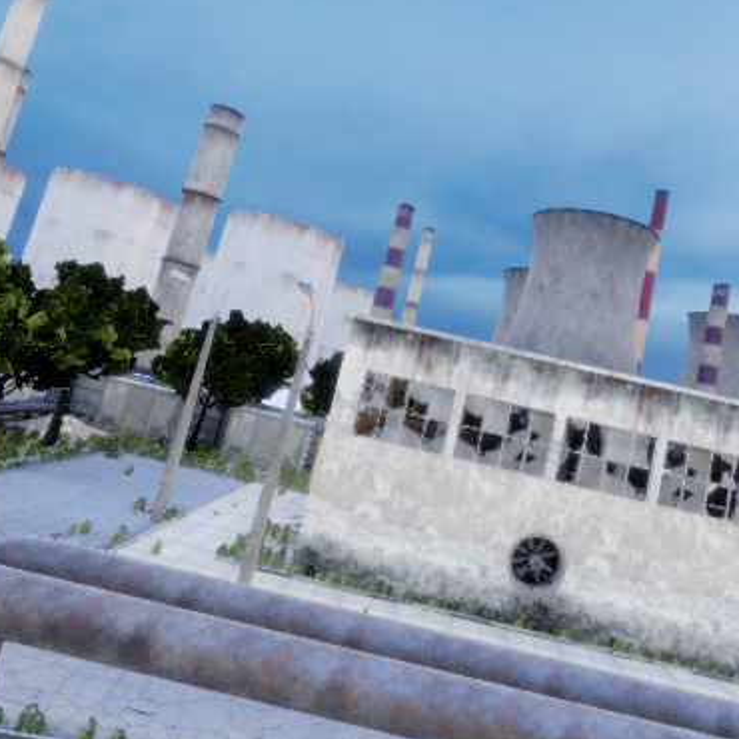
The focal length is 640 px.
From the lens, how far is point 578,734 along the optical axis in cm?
622

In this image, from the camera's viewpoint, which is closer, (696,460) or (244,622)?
(244,622)

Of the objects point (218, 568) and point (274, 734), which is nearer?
point (274, 734)

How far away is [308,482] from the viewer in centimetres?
4363

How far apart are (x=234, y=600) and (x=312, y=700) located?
64.4 inches

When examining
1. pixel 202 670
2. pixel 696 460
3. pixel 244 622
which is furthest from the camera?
pixel 696 460

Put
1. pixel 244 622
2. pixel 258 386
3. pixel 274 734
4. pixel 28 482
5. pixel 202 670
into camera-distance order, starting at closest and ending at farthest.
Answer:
pixel 202 670
pixel 244 622
pixel 274 734
pixel 28 482
pixel 258 386

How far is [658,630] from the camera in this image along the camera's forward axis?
2455 centimetres

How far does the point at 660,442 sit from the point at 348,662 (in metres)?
21.5

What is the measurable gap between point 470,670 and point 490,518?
60.9ft

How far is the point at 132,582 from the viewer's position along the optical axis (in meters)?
7.81

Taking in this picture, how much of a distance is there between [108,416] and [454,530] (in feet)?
99.9

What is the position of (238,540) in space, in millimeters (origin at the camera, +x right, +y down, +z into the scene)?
(-4898, 6470, 27484)

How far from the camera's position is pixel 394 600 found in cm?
2505

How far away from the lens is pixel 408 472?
25791 mm

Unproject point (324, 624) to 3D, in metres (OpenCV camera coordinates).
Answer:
(-0.41, 2.70, 7.57)

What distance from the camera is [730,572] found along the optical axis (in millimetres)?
24236

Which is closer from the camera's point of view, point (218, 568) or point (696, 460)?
point (218, 568)

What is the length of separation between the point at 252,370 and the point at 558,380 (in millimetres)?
24589

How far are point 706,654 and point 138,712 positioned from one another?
19891 millimetres

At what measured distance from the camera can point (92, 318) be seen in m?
36.0

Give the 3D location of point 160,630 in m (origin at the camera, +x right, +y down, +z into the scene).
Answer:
(-1.87, 2.35, 6.72)

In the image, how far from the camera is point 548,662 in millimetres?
7421
